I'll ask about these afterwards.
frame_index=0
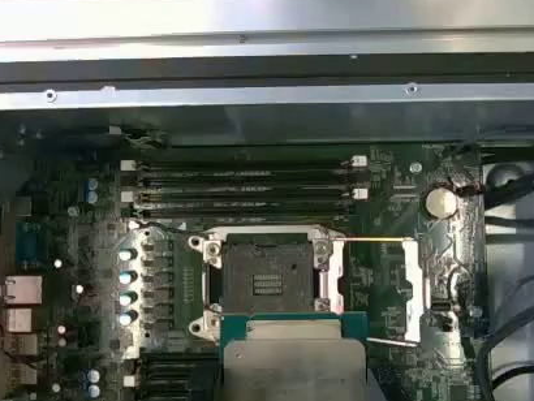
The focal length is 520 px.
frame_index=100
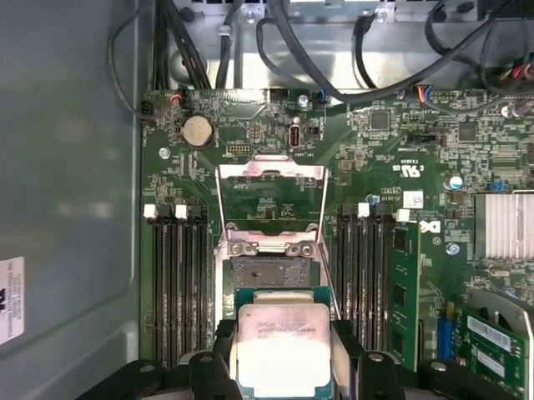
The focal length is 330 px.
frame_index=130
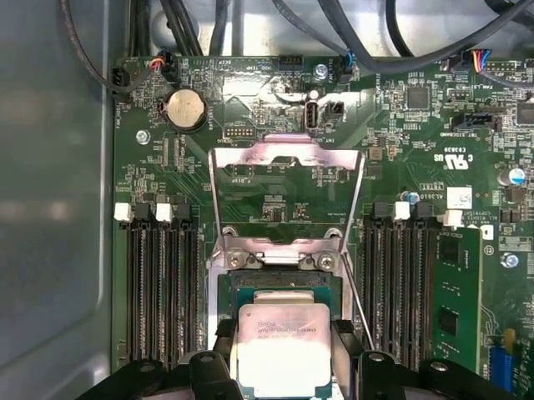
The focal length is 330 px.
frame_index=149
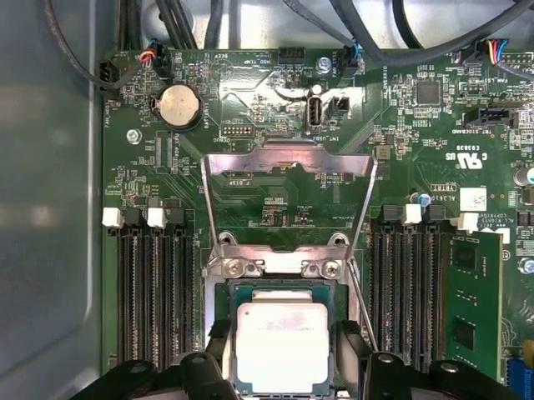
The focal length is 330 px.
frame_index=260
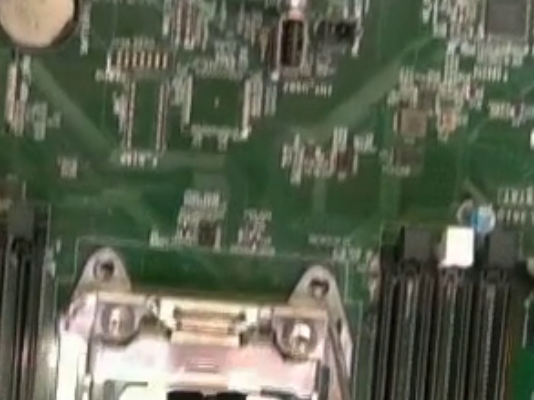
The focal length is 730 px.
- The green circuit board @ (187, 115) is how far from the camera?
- Around 187 mm
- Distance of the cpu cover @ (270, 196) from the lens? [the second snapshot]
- Around 224 mm
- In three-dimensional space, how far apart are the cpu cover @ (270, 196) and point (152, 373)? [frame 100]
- Around 142 mm
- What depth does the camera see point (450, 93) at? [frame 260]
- Around 196 mm
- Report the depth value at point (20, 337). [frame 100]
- Around 126 mm
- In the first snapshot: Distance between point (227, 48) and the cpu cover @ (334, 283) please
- Around 184 mm
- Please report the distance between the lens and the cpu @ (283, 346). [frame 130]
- Around 156 mm
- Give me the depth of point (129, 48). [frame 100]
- Around 212 mm
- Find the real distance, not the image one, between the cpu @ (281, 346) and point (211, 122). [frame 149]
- Around 113 mm
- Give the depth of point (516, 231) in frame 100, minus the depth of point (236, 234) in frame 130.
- 31 mm
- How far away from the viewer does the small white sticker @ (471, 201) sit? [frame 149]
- Around 162 mm
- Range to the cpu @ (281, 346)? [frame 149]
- Around 155 mm
